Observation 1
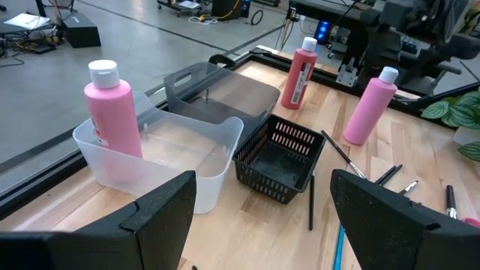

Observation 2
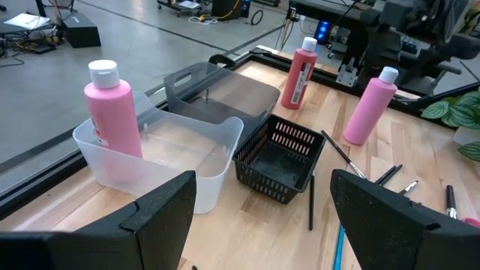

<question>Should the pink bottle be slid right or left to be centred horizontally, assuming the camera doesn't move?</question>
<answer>Left.</answer>
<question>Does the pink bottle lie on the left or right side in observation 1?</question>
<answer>Right.</answer>
